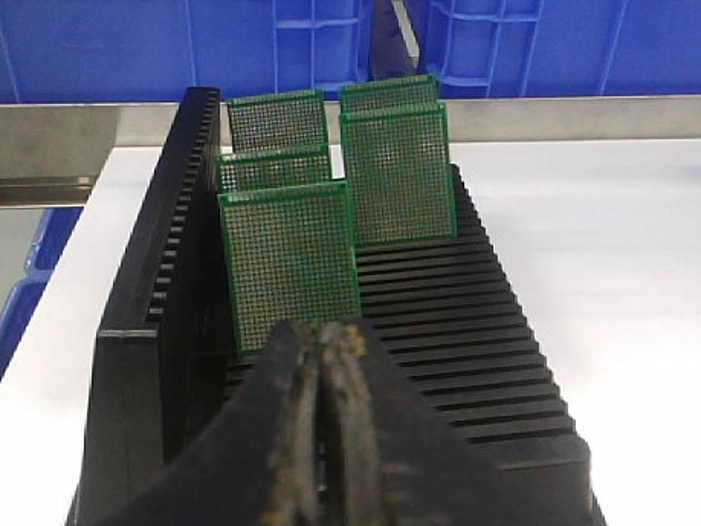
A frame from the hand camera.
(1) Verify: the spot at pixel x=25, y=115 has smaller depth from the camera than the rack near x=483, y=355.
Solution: nope
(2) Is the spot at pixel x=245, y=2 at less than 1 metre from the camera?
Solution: yep
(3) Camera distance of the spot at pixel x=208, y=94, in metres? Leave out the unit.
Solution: 0.446
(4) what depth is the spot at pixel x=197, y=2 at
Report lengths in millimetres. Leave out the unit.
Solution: 536
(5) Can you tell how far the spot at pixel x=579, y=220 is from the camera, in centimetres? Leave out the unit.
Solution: 51.6
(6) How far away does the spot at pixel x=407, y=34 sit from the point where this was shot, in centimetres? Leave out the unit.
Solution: 73.0
